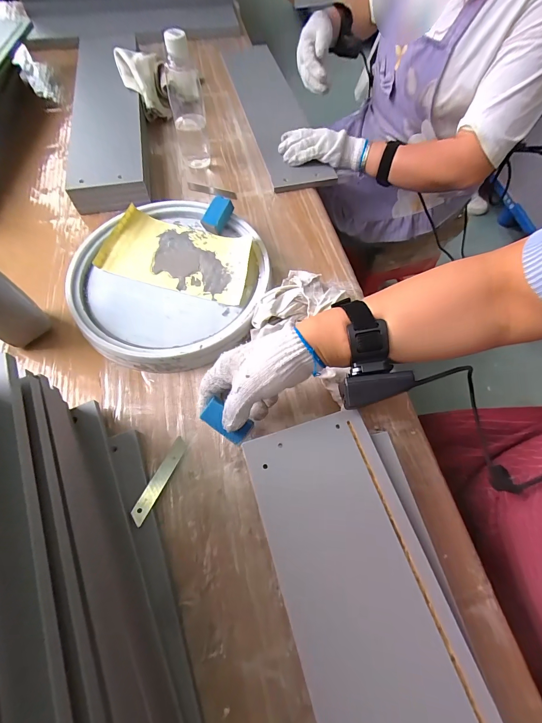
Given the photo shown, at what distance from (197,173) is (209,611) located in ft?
2.35

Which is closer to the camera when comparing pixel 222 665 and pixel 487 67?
pixel 222 665

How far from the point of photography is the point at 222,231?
0.52 meters

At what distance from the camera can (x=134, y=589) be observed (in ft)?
0.98

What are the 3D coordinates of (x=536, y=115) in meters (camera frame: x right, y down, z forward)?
(0.427, -0.395, 0.506)

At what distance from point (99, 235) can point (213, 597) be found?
0.53 meters

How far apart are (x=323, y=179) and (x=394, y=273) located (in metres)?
0.53

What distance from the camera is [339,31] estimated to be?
0.69m

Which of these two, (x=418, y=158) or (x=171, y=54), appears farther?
(x=418, y=158)

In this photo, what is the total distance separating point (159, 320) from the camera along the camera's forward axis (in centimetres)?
44.9

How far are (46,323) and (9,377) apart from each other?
0.745 ft

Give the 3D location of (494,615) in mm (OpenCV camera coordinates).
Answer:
(229, 261, 323)

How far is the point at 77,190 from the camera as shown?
1.745 feet

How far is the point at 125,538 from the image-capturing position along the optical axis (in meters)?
0.32

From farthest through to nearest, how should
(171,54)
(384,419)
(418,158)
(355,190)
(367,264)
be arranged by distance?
(367,264), (355,190), (418,158), (171,54), (384,419)

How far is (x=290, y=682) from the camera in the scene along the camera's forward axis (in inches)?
11.80

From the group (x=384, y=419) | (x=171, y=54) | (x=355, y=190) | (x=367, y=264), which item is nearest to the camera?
(x=384, y=419)

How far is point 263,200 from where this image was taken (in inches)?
23.43

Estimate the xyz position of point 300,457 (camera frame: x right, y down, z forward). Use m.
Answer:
(0.031, 0.098, 0.322)

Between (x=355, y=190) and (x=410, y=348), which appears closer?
(x=410, y=348)

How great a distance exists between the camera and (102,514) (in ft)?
1.06

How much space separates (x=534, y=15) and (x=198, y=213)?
1.803ft

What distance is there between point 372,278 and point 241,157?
556 mm
